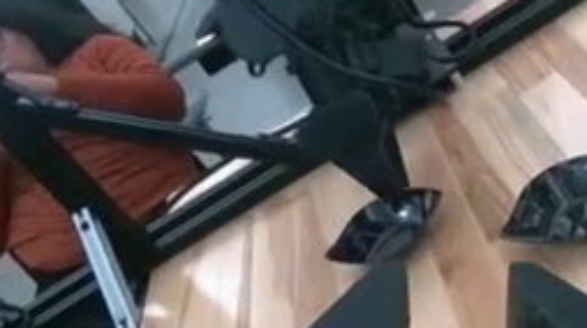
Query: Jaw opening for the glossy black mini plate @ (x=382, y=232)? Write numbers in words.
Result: nine centimetres
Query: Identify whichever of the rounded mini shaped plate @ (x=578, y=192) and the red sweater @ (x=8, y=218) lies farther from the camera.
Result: the red sweater
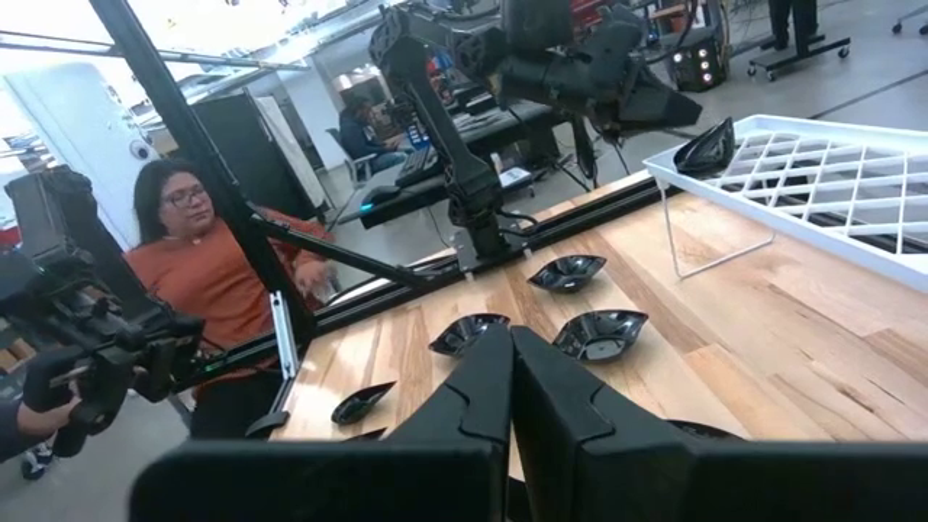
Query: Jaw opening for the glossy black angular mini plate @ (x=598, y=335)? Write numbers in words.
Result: nine centimetres
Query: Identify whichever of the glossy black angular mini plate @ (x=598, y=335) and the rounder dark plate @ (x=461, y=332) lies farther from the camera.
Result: the rounder dark plate
